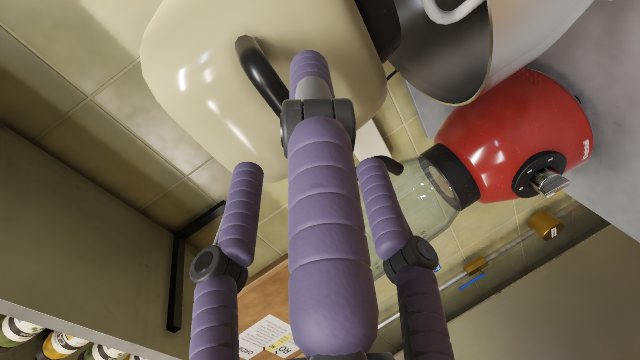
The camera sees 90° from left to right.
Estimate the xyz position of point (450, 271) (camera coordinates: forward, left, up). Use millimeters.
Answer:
(1219, -496, -348)

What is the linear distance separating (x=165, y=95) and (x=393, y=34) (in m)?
0.14

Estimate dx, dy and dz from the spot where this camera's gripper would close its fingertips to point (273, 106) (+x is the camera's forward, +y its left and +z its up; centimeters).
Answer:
(0.5, 1.6, 2.2)

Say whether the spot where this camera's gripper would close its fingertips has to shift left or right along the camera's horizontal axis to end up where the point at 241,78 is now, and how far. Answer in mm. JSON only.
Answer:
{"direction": "left", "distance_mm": 34}

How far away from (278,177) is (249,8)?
0.311 ft

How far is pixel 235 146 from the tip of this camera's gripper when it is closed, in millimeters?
65

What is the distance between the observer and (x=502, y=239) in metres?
1.20

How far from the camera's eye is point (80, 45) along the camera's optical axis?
0.49m

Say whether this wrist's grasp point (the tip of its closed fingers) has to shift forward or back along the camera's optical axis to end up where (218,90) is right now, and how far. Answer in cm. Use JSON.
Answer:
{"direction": "forward", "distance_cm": 2.5}

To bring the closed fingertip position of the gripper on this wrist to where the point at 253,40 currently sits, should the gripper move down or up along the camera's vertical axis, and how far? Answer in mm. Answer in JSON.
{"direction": "up", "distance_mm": 53}

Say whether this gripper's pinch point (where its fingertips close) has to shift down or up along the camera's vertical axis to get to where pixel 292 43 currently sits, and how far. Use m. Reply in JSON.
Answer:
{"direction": "up", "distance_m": 0.056}

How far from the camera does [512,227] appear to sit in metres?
1.17

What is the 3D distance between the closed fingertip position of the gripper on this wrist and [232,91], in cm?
5.9

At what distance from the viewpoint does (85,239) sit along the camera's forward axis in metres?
0.52

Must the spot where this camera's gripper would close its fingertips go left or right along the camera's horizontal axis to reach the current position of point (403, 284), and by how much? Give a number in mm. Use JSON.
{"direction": "right", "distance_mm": 32}

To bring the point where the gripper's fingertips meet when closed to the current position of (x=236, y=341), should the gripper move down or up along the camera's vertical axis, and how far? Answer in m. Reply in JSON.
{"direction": "down", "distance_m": 0.057}

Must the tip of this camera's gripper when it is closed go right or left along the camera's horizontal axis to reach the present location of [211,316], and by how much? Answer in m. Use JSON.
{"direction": "left", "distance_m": 0.029}

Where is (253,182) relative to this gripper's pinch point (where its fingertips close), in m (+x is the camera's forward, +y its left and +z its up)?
(0.005, 0.024, -0.010)

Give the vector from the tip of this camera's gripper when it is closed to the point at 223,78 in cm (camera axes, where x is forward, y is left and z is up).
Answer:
(2.3, 4.3, 3.9)
